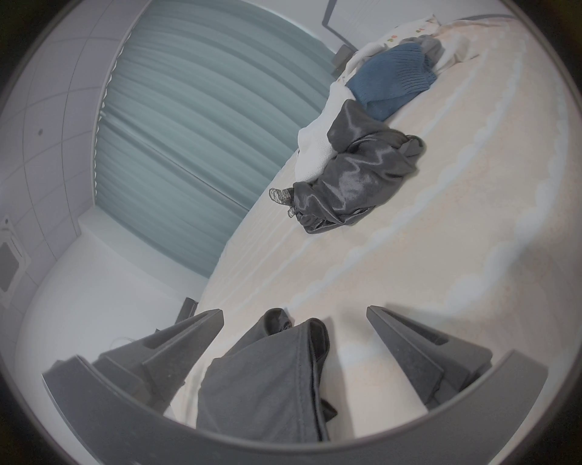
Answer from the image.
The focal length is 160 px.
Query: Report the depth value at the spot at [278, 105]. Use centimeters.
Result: It's 110.5 cm away.
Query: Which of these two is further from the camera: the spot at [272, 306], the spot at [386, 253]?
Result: The spot at [272, 306] is more distant.
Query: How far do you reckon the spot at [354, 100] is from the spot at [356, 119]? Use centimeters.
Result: My estimate is 3.6 cm.
